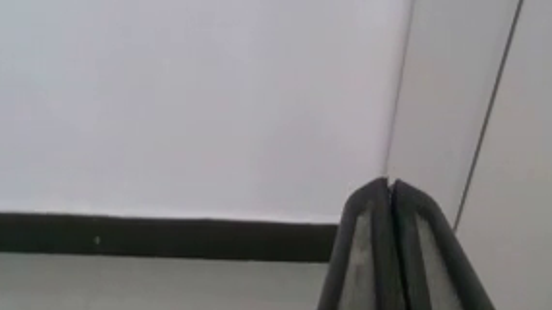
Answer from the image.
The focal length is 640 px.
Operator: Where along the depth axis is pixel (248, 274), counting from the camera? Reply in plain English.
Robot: The camera is 0.776m from pixel (248, 274).
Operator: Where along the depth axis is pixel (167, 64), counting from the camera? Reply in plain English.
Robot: The camera is 0.663m from pixel (167, 64).
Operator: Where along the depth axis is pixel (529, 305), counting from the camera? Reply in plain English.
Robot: The camera is 0.522m from pixel (529, 305).
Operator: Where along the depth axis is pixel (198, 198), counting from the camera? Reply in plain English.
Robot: The camera is 0.752m from pixel (198, 198).
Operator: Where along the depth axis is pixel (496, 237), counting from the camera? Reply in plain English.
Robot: The camera is 0.472m from pixel (496, 237).
